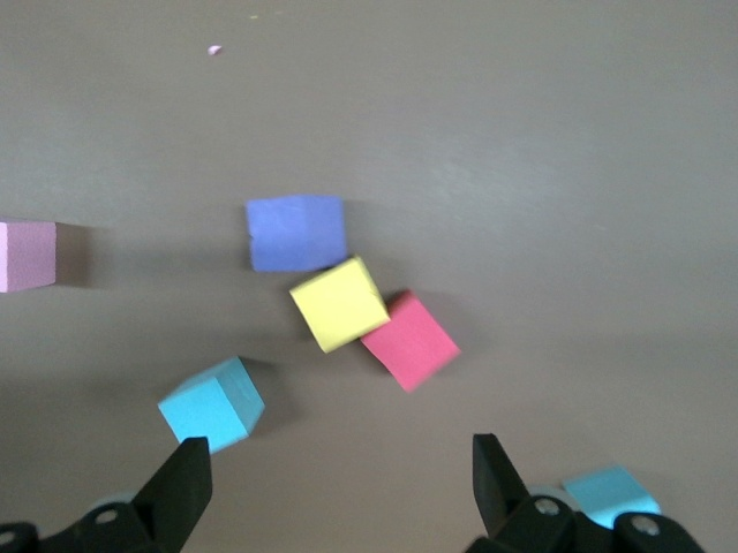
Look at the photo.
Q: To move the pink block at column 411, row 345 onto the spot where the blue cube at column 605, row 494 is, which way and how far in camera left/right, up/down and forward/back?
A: 19.2 centimetres right, then 15.1 centimetres down, then 4.2 centimetres forward
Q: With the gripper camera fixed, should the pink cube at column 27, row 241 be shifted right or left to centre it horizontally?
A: Right
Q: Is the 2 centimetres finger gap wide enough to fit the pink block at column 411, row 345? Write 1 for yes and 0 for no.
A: 0
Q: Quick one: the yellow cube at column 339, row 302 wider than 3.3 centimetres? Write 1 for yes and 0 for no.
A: 1
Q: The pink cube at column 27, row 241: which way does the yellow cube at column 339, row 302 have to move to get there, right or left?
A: Left
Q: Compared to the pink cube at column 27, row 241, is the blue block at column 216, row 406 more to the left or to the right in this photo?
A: Right
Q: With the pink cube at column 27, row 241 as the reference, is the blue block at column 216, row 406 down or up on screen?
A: Down
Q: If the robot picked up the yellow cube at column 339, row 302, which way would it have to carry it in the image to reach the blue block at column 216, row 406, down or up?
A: Down
